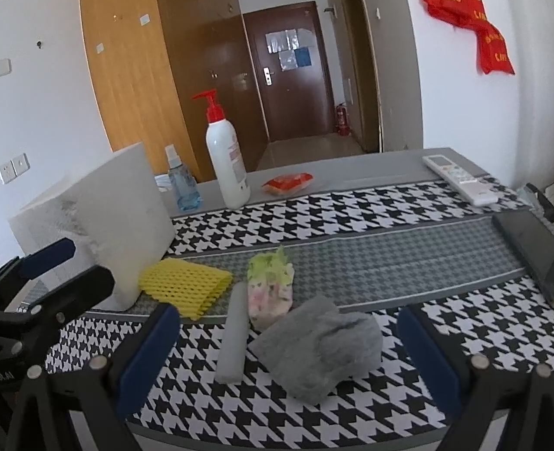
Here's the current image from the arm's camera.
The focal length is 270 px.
- Distance of the spot at [266, 196] from the lens (mm)? Digits only.
= 458
- Work out how far the spot at [350, 146] is from the camera's viewpoint. Report lengths in mm. Digits only.
= 3026
- which one is more distant the spot at [79, 91] or the spot at [63, 248]
= spot at [79, 91]
